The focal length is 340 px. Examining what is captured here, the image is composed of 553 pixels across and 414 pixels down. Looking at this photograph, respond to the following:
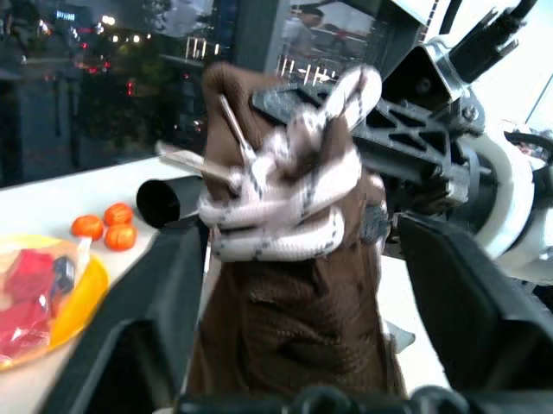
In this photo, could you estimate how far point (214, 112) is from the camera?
93 mm

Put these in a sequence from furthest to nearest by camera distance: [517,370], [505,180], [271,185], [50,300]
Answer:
[50,300] > [505,180] > [271,185] > [517,370]

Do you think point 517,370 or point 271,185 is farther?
point 271,185

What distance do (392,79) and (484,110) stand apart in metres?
0.040

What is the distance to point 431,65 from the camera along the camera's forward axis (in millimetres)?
140

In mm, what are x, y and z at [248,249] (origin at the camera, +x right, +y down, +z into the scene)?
(-7, 10, 81)

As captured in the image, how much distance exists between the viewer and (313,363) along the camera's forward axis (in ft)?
0.287

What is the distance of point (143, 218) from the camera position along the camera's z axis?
52.1cm

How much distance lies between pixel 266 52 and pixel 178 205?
1.904 ft

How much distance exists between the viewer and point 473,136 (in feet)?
0.458

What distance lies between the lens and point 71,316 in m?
0.322

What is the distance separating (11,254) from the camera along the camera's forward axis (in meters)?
0.343

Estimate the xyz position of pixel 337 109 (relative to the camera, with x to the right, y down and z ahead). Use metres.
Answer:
(0.016, -0.027, 0.092)

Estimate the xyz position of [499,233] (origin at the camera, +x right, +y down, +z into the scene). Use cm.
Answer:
(9.5, 1.1, 14.3)

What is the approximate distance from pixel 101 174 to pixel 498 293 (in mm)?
675

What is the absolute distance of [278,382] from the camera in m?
0.089

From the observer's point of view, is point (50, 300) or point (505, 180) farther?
point (50, 300)

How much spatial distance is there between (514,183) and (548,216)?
22mm

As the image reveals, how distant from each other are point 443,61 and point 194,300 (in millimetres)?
136

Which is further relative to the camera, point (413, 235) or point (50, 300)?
point (50, 300)

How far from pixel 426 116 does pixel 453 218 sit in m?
0.045

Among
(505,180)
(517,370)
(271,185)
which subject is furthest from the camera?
(505,180)

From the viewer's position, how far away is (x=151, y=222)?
511mm
